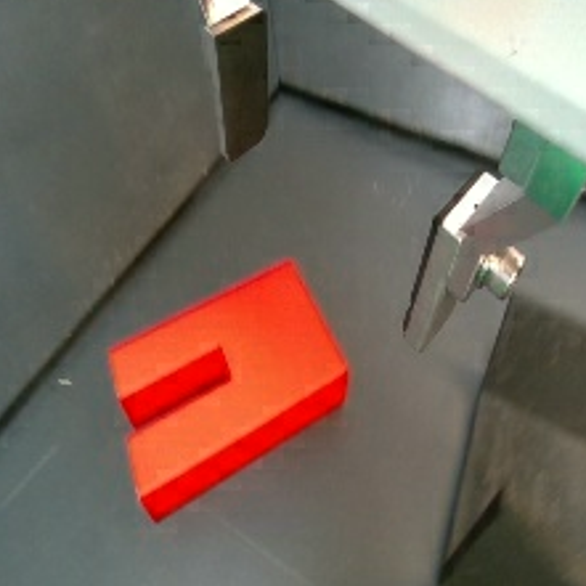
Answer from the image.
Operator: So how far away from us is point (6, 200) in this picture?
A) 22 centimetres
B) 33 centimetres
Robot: A
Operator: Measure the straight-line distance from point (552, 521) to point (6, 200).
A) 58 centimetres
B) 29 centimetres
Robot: B
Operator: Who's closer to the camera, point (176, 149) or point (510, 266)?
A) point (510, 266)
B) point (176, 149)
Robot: A
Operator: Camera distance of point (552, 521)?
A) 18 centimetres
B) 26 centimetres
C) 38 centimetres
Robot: A
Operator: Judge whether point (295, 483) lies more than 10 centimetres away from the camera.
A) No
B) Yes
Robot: B
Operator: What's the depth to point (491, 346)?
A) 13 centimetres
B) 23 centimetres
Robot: B
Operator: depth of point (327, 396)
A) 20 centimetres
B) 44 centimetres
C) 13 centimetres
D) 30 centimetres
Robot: A
